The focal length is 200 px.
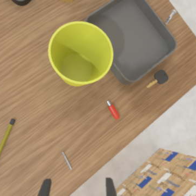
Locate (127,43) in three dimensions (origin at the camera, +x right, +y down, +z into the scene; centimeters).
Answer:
(5.8, -10.7, 38.4)

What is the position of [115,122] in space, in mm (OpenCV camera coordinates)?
(32, 45, 362)

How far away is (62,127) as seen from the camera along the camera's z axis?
34.3cm

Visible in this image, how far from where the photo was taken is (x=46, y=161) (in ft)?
1.086

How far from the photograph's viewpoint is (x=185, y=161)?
821mm

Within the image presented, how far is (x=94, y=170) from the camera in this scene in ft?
1.130

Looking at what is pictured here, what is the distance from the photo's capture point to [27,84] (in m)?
0.341

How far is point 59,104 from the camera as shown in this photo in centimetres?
34.8

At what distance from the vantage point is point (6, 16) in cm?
35.0

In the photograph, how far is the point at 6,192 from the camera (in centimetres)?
31.4

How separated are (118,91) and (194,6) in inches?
47.85

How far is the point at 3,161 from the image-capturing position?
12.56 inches

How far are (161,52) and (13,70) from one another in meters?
0.284

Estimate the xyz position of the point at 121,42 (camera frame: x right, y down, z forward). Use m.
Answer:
(0.046, -0.109, 0.382)
